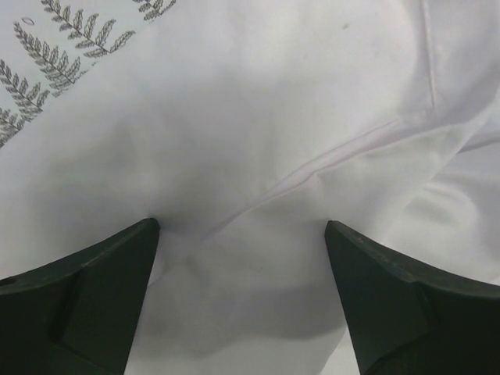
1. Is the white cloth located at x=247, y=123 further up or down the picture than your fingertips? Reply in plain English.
The white cloth located at x=247, y=123 is further up in the picture.
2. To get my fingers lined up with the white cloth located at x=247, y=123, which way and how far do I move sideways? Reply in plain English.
Roughly 3 mm to the right for the white cloth located at x=247, y=123.
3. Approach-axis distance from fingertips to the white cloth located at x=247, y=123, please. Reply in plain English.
Estimated 39 mm.
